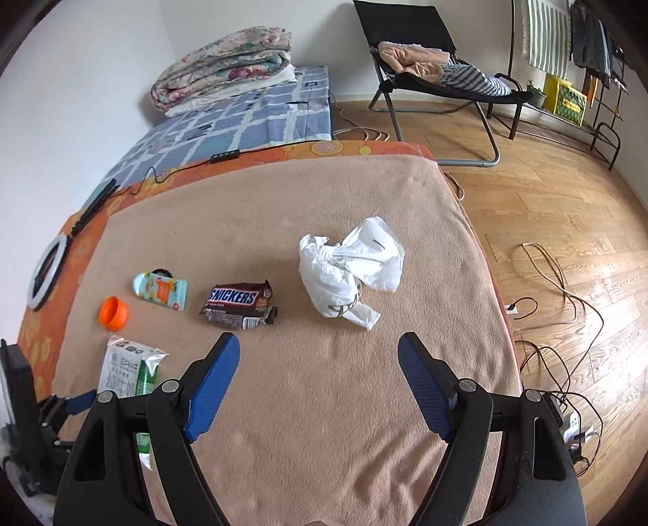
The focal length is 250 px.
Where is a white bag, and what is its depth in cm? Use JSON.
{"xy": [348, 271], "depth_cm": 20.5}
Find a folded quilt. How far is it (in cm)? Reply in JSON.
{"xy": [222, 65], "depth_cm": 77.5}
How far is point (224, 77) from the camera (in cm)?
82.9
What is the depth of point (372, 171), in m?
0.348
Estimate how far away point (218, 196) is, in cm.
35.8
